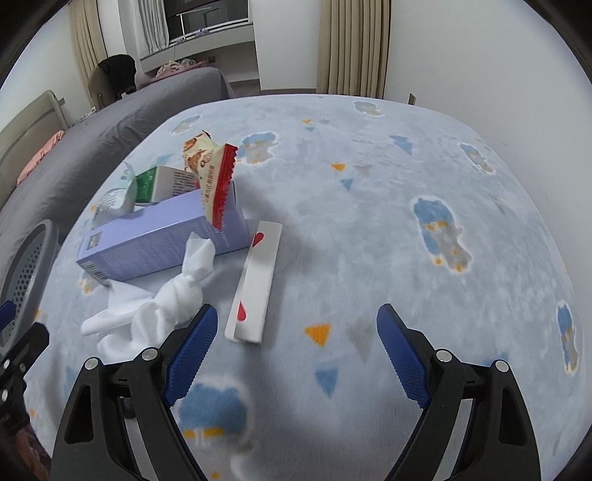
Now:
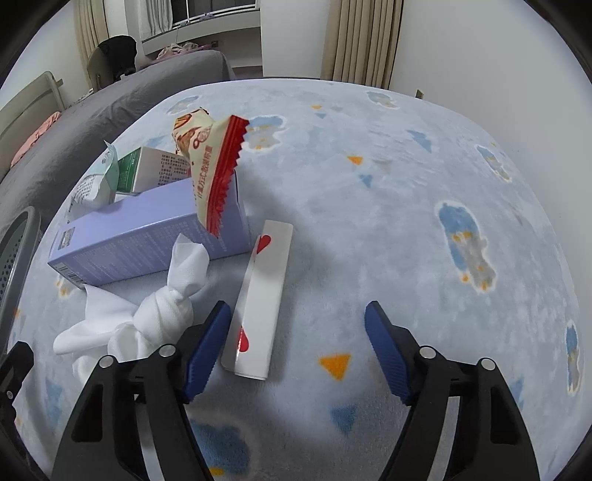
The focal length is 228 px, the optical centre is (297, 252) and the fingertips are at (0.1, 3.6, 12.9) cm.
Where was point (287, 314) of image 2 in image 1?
[278, 292]
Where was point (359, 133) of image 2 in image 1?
[343, 142]
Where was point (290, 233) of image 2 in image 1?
[279, 230]
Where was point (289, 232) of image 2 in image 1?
[279, 229]
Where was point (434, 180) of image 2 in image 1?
[412, 178]
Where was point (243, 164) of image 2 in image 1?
[241, 177]
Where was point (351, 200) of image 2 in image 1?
[333, 201]
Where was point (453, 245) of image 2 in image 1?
[427, 233]
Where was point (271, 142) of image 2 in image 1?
[266, 156]
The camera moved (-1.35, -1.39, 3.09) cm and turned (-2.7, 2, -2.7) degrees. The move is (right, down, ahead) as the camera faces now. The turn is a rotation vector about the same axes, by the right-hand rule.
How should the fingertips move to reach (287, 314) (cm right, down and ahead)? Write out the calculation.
In image 1: (278, 292)
Lens distortion: small
Without the rotation = (278, 292) rotated by (2.7, -2, 2.7) degrees = (269, 280)
Shift in y = 280 - 314 = -34 px
Pixels from centre = 280 - 252 = 28 px
Depth = (focal length * move down - pixels from centre * move ahead) / shift = (228 * (-1.39) - 28 * 3.09) / (-34) = (-316.92 - 86.52) / (-34) = -403.44 / (-34) = 11.9 cm
Right of the camera = (x - centre x) * depth / focal length = (287 - 297) * 11.9 / 228 = -0.5 cm
Down from the camera = (y - centre y) * depth / focal length = (314 - 252) * 11.9 / 228 = 3.2 cm
Offset = (right, down, depth) - fingertips = (-0.5, 3.2, 11.9) - (0.1, 3.6, 12.9) = (-0.6, -0.4, -1.0) cm
Between the fingers? yes
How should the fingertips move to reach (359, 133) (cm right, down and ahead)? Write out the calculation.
In image 1: (343, 142)
Lens distortion: too large to triangulate
Depth by eye ≈ 22.7 cm
Right of the camera ≈ 7.0 cm
Down from the camera ≈ -13.5 cm
Offset = (right, down, depth) - fingertips = (7.0, -13.5, 22.7) - (0.1, 3.6, 12.9) = (6.9, -17.1, 9.8) cm
Between the fingers? no
